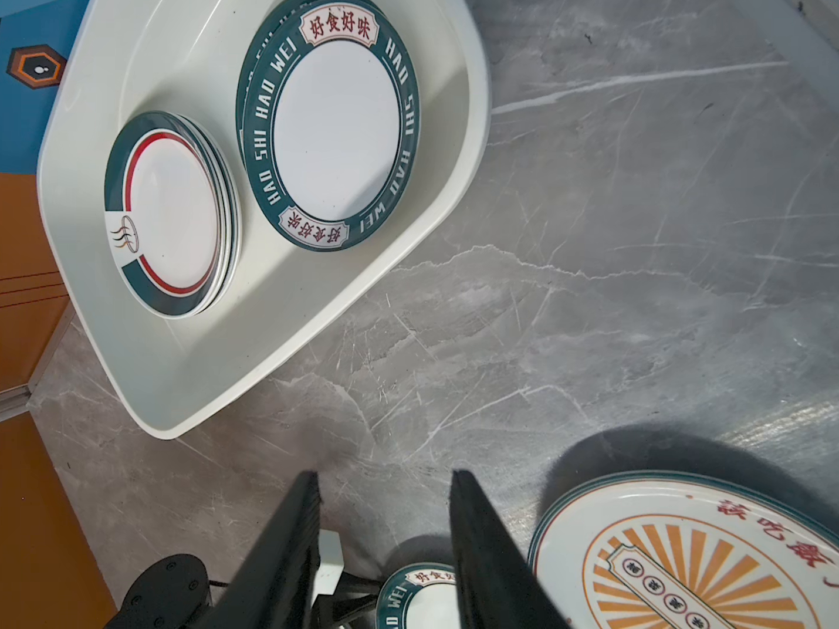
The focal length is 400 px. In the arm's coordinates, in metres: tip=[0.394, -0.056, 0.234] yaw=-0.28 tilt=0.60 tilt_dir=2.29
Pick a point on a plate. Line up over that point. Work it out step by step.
Plate: pixel (652, 549)
Spot straight below the gripper: (533, 296)
Gap right in the picture ≈ 0.083 m
Gap up in the picture ≈ -0.151 m
Picture right, in the arm's axes = (cos(yaw), sin(yaw)) = (cos(-0.28), sin(-0.28)) = (0.961, -0.276)
Picture up, in the arm's axes = (-sin(yaw), cos(yaw)) = (0.276, 0.961)
Move = gap right × picture right + gap up × picture up = 0.083 × (0.961, -0.276) + (-0.151) × (0.276, 0.961) = (0.038, -0.168) m
Goal = tip + move = (0.394, -0.056) + (0.038, -0.168) = (0.432, -0.224) m
Length of the move = √(0.038² + (-0.168)²) = 0.172 m
Lined up before moving (within 0.02 m)? 0.172 ≥ 0.02, so no
